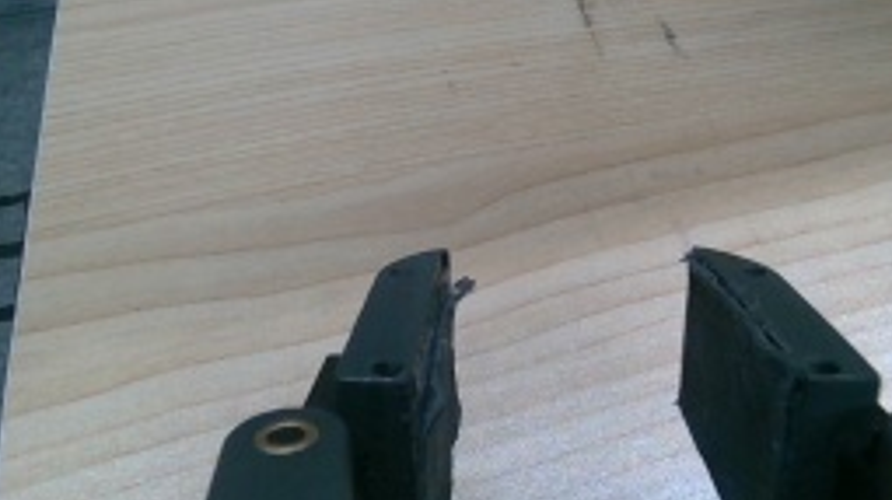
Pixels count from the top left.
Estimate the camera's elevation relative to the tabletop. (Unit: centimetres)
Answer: 14.3 cm
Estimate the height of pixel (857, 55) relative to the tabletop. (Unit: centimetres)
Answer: 0.0 cm
